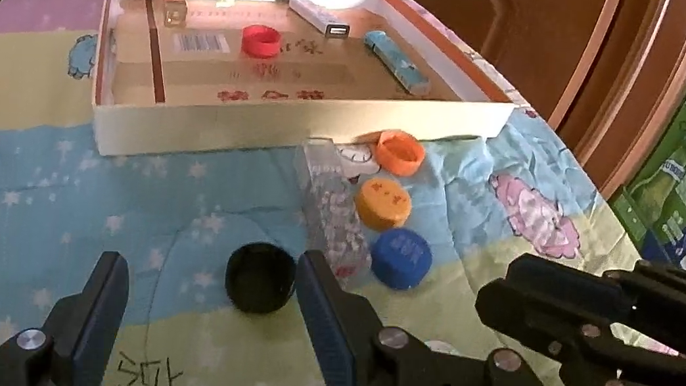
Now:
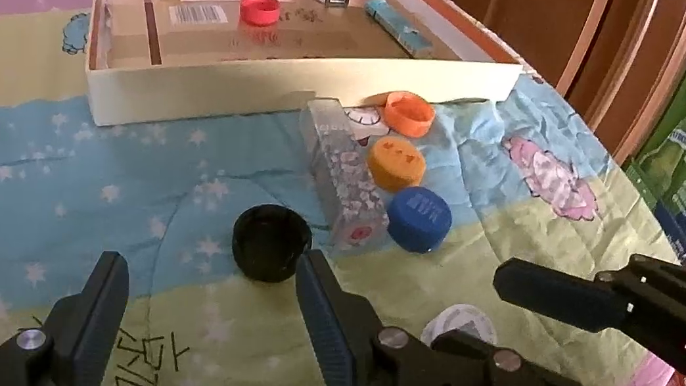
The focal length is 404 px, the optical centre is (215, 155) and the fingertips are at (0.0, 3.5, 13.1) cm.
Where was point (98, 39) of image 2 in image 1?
[104, 66]
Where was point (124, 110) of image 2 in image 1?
[127, 141]
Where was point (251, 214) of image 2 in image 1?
[244, 251]
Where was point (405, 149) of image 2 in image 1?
[393, 190]
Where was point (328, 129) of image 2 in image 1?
[320, 170]
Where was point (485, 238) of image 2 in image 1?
[464, 276]
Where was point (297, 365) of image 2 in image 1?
out of view
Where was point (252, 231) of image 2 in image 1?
[244, 265]
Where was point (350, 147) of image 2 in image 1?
[340, 189]
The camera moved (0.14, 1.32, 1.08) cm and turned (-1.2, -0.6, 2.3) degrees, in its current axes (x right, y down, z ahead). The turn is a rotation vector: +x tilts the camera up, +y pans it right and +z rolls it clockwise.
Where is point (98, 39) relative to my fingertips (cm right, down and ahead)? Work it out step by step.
Same point in image 1: (104, 66)
Lens distortion: too large to triangulate
Depth by eye ≈ 23.7 cm
Right of the camera ≈ -7.3 cm
Down from the camera ≈ -7.2 cm
From the fingertips = (right, down, depth) − fingertips = (-7.3, -7.2, 23.7) − (0.0, 3.5, 13.1) = (-7.3, -10.7, 10.6) cm
Is that point where the fingertips would close? no
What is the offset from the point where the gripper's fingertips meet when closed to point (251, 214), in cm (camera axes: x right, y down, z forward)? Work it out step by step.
Same point in image 1: (244, 251)
Lens distortion: small
With the camera's turn undone = (244, 251) rotated by (1.2, 0.6, -2.3) degrees = (252, 241)
Shift in y = 241 − 214 = 27 px
Pixels from centre = 241 − 155 = 86 px
Depth = (focal length × move down − pixels from centre × move ahead) / shift = (404 × 1.32 − 86 × 1.08) / 27 = (533.28 − 92.88) / 27 = 440.4 / 27 = 16.3 cm
Right of the camera = (x − centre x) × depth / focal length = (251 − 215) × 16.3 / 404 = 1.5 cm
Down from the camera = (y − centre y) × depth / focal length = (214 − 155) × 16.3 / 404 = 2.4 cm
From the fingertips = (right, down, depth) − fingertips = (1.5, 2.4, 16.3) − (0.0, 3.5, 13.1) = (1.5, -1.1, 3.2) cm
Is that point where the fingertips would close? no
